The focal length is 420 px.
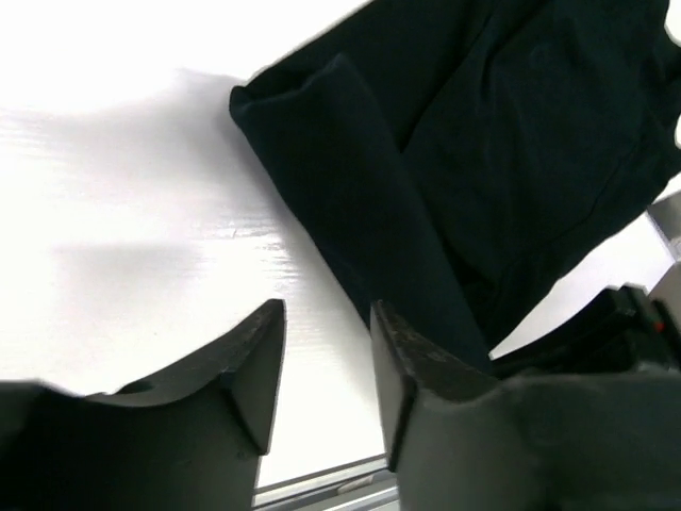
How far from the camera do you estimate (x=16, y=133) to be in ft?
0.544

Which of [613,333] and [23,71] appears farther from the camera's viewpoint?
[613,333]

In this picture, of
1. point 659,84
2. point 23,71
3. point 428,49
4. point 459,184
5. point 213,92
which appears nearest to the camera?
point 23,71

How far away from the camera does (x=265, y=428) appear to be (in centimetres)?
12.2

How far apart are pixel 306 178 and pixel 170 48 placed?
0.082 meters

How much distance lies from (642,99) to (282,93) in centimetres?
31.5

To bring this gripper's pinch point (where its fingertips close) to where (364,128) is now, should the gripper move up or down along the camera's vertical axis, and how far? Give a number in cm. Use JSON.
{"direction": "up", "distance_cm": 8.0}

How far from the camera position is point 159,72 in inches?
7.18

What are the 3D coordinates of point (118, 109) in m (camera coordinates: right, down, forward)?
(-0.098, -0.066, 0.179)

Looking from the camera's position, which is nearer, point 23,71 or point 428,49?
point 23,71

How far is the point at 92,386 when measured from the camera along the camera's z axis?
21.2cm

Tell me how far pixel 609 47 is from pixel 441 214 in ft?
0.601

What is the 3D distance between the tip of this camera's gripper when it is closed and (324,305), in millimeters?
117

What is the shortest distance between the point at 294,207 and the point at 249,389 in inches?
5.05

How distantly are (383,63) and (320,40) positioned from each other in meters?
0.039

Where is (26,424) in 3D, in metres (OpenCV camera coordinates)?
(-0.028, 0.014, 0.036)

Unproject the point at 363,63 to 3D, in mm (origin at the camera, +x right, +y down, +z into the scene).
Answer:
(11, -107, 224)

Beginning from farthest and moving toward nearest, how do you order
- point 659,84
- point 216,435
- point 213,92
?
point 659,84
point 213,92
point 216,435

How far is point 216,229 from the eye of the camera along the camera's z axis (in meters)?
0.217

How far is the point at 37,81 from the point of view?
164mm

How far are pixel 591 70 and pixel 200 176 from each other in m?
0.287

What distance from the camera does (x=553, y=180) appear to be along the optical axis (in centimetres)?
31.7

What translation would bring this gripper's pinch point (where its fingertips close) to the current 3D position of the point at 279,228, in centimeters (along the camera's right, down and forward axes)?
(-3.0, -3.5, 8.5)

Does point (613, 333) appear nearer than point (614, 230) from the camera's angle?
Yes

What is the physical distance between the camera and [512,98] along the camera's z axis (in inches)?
10.85

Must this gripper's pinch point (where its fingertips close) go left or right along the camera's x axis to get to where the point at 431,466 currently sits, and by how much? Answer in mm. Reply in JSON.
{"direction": "right", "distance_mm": 19}

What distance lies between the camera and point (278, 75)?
0.205 metres
